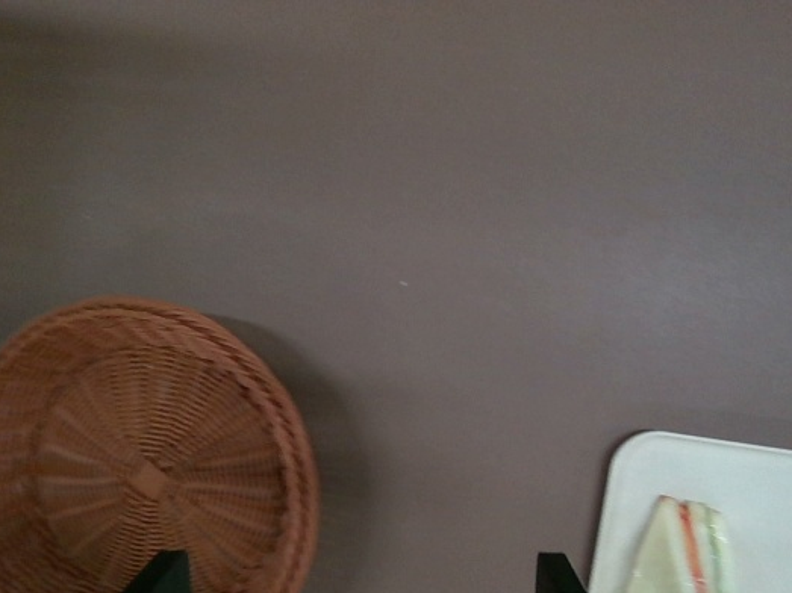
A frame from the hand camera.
How far must I push the gripper forward so the fingertips line up with the basket at 121,469 in inches?
Answer:
12.0 inches
what's the side-to-side gap from the fingers to the basket at 121,469
[inches]
Answer:
left by 8.7 inches
What is the Euclidean distance from the gripper fingertips to the sandwich at 686,583 in inches?
Answer:
14.2 inches
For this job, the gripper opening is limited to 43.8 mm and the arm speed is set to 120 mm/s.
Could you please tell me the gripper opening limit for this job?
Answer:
43.8 mm
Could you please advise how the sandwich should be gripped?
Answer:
Grip it gently, with light pressure, so that it isn't squashed.
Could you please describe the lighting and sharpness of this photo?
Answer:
The photo is dimly lit and a little soft and grainy.
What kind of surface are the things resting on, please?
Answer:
A plain, smooth grey-brown surface
